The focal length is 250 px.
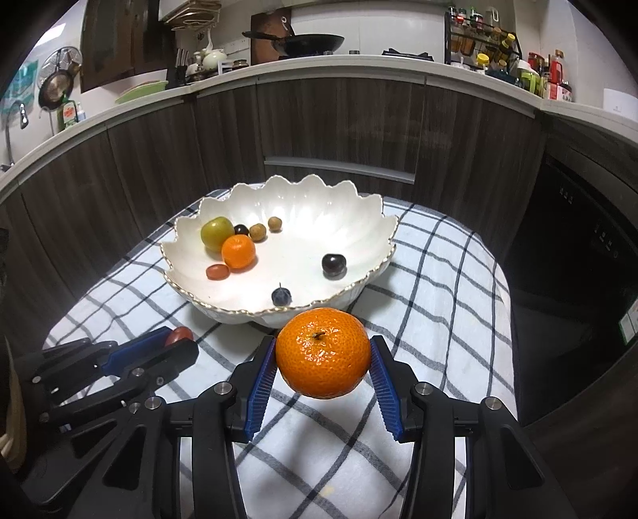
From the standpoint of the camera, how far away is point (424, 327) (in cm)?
23.6

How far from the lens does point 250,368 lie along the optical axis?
9.0 centimetres

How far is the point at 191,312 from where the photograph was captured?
260 mm

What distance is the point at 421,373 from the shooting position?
197 millimetres

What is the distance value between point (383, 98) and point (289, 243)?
0.594m

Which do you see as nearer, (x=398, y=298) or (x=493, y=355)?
(x=493, y=355)

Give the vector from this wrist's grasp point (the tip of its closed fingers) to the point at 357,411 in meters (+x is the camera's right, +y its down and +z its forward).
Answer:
(0.027, 0.074, 0.048)

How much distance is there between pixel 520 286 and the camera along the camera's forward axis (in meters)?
0.573

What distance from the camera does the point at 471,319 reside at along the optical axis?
23.6cm

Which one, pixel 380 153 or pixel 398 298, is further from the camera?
pixel 380 153

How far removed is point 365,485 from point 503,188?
0.841 meters

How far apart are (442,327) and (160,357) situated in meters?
0.242

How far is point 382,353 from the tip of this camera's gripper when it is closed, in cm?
3.8

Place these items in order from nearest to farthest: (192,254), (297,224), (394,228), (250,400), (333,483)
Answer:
(250,400), (333,483), (394,228), (192,254), (297,224)

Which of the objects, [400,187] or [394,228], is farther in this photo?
[400,187]

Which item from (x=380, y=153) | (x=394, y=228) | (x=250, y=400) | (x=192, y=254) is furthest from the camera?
(x=380, y=153)

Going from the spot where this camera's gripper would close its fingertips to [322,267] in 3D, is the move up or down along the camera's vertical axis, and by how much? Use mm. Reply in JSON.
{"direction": "up", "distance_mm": 46}

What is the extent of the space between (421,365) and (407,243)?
196mm

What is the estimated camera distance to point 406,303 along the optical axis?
26.3 cm

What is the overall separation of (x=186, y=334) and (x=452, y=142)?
0.794 metres

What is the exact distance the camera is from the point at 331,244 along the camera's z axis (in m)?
0.342

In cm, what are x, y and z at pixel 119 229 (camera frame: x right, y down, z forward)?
(-79.6, -17.9, 70.6)

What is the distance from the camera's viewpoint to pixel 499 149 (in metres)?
0.529

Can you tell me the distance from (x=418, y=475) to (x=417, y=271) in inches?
11.20

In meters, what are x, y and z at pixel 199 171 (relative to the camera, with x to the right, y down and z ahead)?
(-0.603, -0.508, 1.018)

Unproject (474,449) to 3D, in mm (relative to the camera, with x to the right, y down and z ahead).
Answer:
(49, 57, 54)

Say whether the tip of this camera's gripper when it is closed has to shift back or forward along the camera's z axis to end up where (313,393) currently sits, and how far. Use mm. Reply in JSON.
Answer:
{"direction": "back", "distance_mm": 29}
